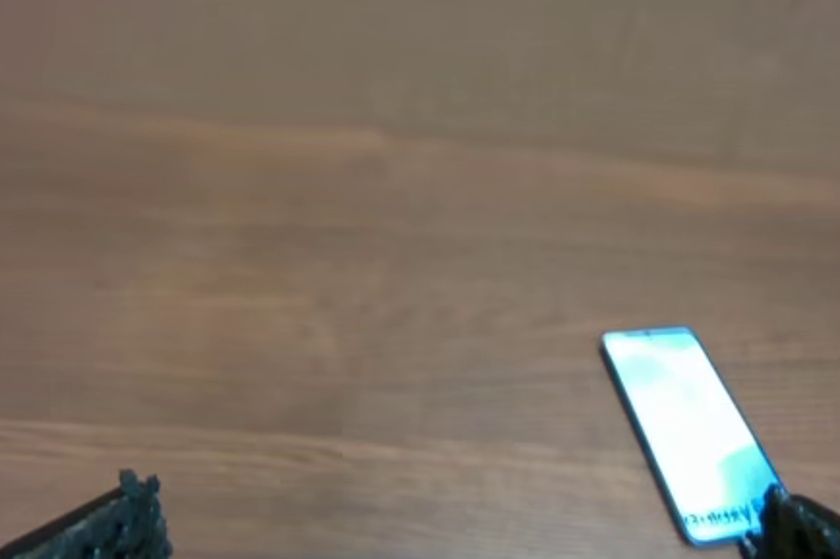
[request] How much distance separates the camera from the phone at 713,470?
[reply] 0.384 m
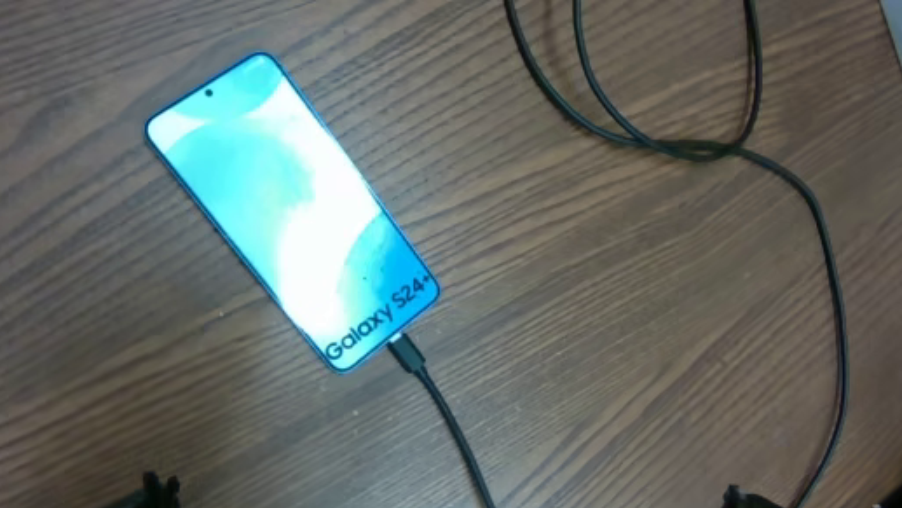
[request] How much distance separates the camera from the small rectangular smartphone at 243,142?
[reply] 0.282 m
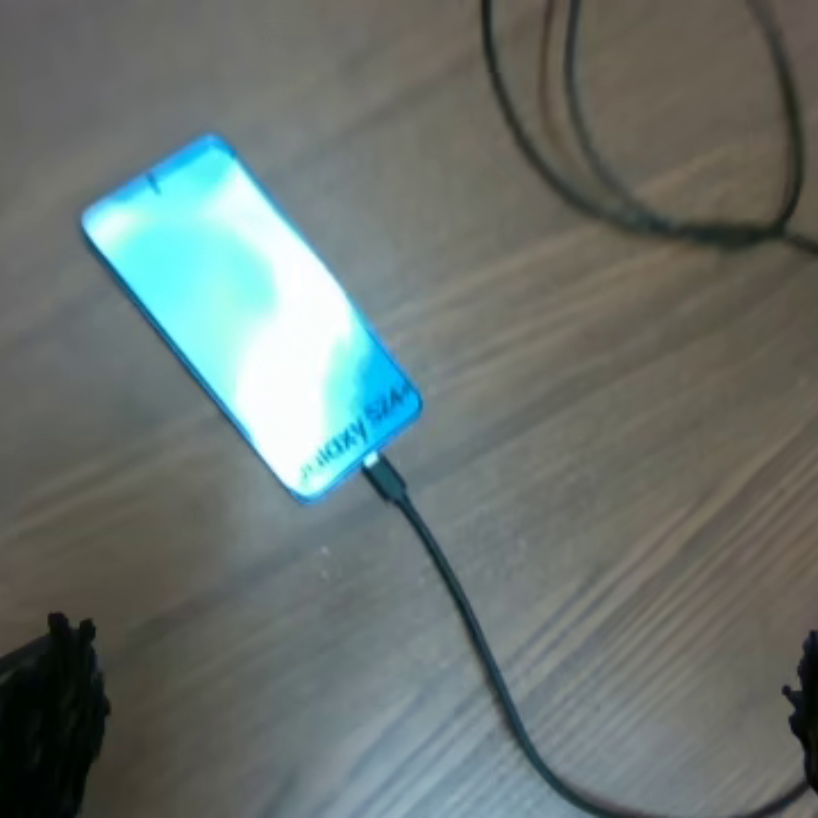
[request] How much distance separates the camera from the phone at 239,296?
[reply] 0.329 m
